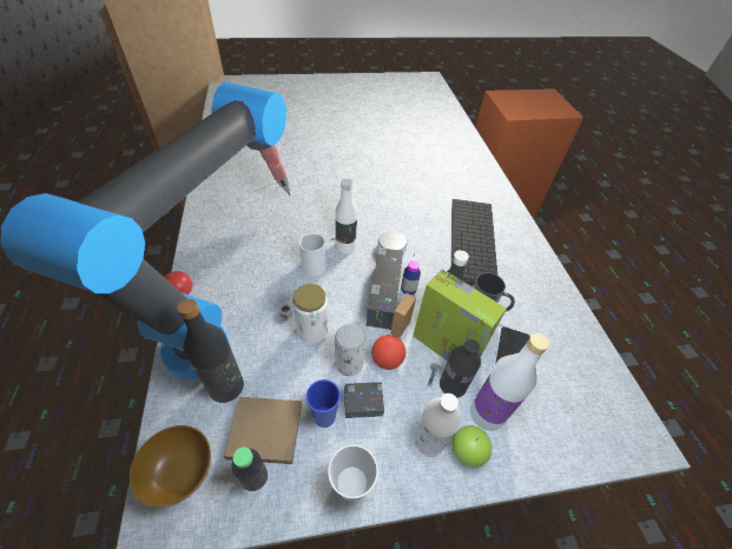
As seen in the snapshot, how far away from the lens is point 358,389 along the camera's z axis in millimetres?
865

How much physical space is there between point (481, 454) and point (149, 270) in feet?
2.21

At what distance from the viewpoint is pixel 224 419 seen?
838 millimetres

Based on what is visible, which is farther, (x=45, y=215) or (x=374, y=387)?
(x=374, y=387)

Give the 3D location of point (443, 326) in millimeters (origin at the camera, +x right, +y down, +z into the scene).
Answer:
(172, 116, 882)

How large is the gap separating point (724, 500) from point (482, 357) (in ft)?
4.86

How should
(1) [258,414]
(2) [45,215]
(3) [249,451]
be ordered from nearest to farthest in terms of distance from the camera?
(2) [45,215] → (3) [249,451] → (1) [258,414]

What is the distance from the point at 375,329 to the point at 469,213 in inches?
20.97

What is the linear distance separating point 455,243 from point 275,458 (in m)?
0.76

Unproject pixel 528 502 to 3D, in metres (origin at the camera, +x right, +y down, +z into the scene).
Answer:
(0.631, 0.883, 1.553)

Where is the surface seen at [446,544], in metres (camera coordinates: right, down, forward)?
(0.291, 0.977, 1.450)

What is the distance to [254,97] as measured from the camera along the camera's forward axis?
827 mm

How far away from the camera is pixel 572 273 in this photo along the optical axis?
7.703ft

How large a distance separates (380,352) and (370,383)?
0.226 ft

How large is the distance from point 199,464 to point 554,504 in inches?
55.45

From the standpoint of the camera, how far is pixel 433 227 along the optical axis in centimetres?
125.5

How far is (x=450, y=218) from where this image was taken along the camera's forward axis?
128.8 cm

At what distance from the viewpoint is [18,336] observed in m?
1.91

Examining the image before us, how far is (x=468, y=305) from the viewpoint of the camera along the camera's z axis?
31.75 inches

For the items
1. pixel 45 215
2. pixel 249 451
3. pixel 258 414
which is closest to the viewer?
pixel 45 215

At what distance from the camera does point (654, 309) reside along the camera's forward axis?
2.21m

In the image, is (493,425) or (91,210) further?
(493,425)
